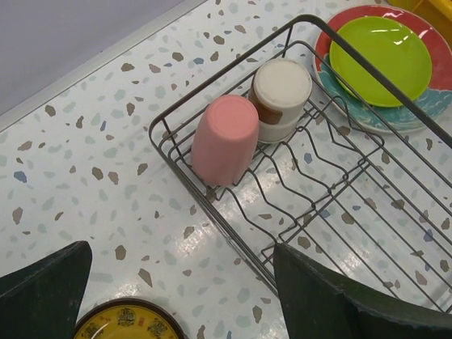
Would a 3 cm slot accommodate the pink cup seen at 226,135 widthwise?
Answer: No.
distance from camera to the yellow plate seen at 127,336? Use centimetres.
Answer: 37.8 cm.
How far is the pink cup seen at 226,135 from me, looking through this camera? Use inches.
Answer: 12.2 in.
